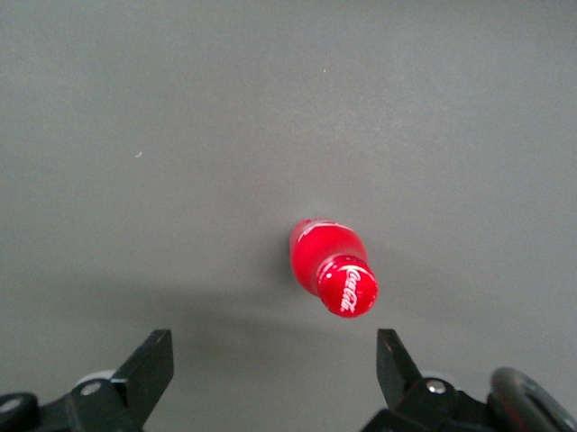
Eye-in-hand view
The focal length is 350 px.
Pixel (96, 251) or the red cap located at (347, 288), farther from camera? Of pixel (96, 251) and the red cap located at (347, 288), the one farther from the camera is pixel (96, 251).
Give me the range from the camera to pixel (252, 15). From the lens, pixel (252, 15) is about 32.3 cm away.
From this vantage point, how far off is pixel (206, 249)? Looking through the camera, pixel (206, 249) is about 33.1 cm away.
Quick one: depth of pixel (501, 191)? From where the picture was taken, pixel (501, 191) is about 34.3 cm away.
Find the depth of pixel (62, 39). Pixel (62, 39) is at a depth of 31.6 cm.
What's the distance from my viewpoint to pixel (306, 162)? The range from the camera to pixel (306, 162) is 33.2 cm.
